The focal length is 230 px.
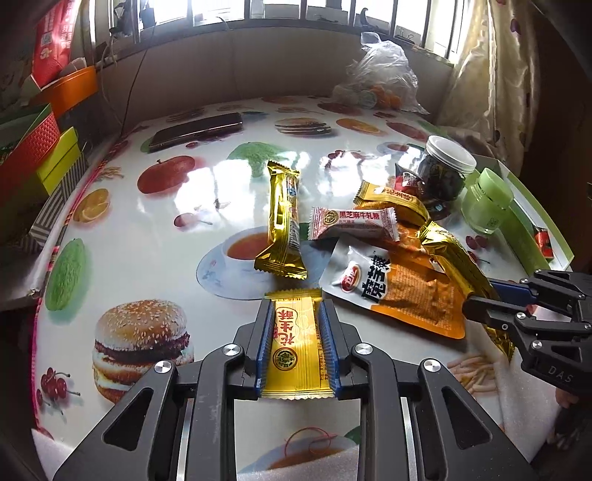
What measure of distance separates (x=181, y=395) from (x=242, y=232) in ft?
0.468

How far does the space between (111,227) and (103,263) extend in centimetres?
4.9

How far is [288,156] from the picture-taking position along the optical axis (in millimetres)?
271

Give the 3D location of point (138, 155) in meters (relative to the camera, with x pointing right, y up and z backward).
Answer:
(-0.255, 0.152, -0.285)

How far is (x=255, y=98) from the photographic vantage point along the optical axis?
45.3cm

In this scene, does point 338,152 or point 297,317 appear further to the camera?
point 338,152

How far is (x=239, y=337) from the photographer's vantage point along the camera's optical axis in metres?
0.090

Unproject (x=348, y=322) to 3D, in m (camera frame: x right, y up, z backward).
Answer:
(0.037, -0.049, -0.145)

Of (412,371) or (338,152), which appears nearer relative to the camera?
(412,371)

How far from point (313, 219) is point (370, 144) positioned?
0.680 ft

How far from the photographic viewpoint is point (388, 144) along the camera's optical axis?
1.039ft

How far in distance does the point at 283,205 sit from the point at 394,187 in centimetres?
13.4

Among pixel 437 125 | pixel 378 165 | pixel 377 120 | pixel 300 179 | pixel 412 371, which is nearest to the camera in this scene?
pixel 412 371

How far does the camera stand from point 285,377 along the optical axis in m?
0.091

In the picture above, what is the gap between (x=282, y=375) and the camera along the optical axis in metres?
0.092

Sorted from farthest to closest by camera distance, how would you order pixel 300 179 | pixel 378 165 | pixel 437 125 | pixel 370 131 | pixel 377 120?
1. pixel 437 125
2. pixel 377 120
3. pixel 370 131
4. pixel 378 165
5. pixel 300 179

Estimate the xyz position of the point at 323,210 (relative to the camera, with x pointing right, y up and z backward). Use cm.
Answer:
(2.5, 3.2, -18.8)

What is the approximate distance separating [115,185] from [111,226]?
0.093 m

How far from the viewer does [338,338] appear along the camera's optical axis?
0.086m

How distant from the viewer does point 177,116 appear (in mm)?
394

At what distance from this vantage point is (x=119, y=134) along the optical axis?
370mm

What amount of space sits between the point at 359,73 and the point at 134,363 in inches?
24.15

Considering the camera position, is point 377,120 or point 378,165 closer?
point 378,165
